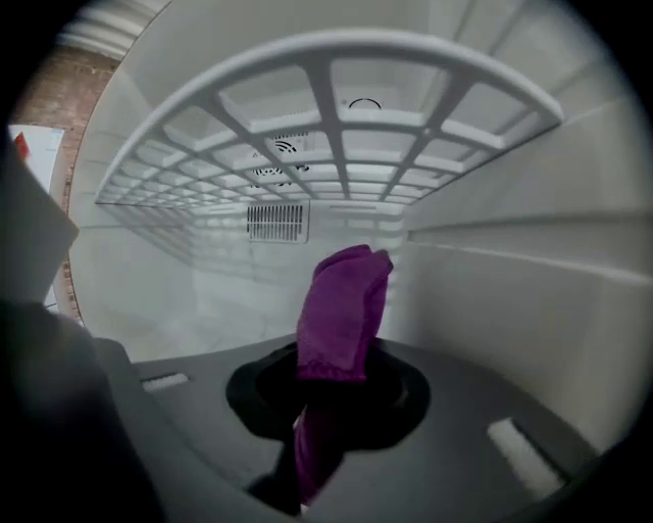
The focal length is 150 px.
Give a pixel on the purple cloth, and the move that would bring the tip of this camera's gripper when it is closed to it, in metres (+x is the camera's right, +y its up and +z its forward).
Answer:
(342, 305), offset (0.015, 0.025, -0.019)

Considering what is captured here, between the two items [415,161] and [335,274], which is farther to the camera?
[335,274]

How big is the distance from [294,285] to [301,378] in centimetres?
14.2

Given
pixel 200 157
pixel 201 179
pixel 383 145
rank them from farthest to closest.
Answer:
pixel 383 145
pixel 201 179
pixel 200 157

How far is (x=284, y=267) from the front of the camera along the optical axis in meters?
0.204

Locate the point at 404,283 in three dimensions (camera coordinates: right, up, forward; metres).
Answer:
(0.081, -0.027, 0.154)

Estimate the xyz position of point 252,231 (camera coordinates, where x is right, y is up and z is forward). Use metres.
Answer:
(-0.110, 0.038, 0.206)

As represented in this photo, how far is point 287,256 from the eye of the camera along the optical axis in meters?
0.202

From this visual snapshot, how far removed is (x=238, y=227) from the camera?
20.9 centimetres

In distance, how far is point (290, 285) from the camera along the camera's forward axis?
205mm

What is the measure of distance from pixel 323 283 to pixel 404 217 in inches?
4.98

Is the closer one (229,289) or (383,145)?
(383,145)

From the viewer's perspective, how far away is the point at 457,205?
7.2cm

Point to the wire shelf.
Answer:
[336, 134]

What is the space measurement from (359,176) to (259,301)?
21.2 centimetres

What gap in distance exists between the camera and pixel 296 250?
7.81 inches

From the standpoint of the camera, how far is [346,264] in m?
0.102

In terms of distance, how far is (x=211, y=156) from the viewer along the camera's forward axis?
6.2cm

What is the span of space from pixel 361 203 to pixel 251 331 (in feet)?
0.824
